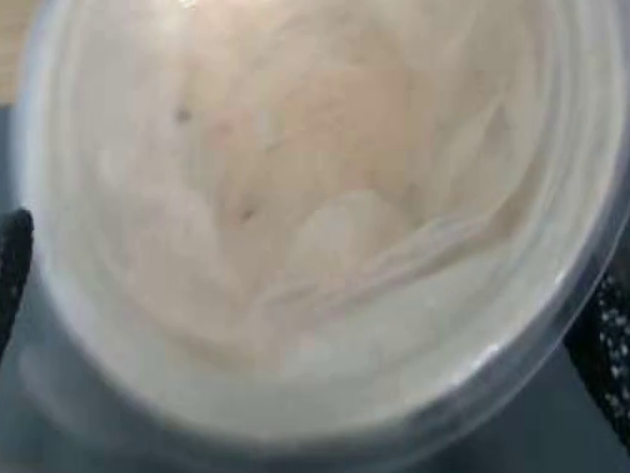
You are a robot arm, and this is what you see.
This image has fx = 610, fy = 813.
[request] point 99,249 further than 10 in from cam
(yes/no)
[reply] No
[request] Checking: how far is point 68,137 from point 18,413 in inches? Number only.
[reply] 3.3
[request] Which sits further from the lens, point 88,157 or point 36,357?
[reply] point 36,357
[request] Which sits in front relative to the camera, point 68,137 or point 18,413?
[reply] point 68,137
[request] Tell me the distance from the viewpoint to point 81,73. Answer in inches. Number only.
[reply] 6.0
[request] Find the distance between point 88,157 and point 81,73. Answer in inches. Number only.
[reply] 0.7
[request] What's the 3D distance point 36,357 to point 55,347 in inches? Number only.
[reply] 0.3
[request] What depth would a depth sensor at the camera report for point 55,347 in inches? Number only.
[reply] 7.8
